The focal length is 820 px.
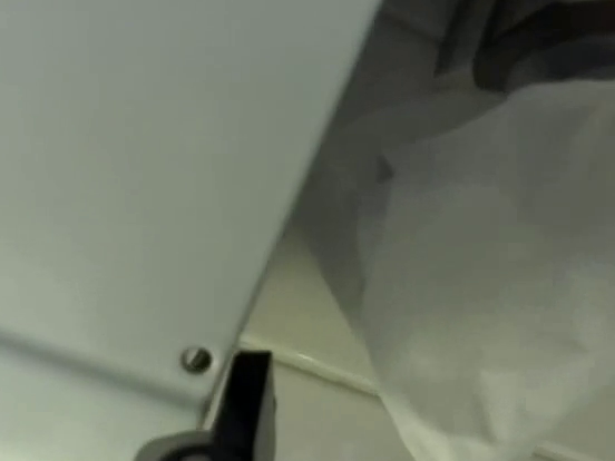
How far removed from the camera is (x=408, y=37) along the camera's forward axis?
25.3 cm

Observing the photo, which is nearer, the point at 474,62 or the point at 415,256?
the point at 415,256

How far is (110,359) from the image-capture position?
5.38 inches

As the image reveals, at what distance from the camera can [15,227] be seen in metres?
0.13

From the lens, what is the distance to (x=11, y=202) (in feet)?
0.42

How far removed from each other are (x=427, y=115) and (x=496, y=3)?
2.05 inches

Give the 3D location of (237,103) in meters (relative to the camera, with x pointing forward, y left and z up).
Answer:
(0.126, 0.010, 0.019)

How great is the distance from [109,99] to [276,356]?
5.36 inches

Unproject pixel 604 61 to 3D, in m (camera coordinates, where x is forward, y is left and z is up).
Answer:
(0.179, -0.065, 0.037)

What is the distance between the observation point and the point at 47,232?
0.426ft

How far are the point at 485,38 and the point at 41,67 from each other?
4.90 inches

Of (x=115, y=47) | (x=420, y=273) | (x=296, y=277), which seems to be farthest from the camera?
(x=296, y=277)

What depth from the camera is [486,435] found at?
0.18 metres

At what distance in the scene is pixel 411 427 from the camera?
185 millimetres

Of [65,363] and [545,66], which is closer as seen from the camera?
[65,363]

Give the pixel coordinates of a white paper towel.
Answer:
[560, 236]

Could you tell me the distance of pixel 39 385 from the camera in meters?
0.14

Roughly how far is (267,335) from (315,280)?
0.073 ft
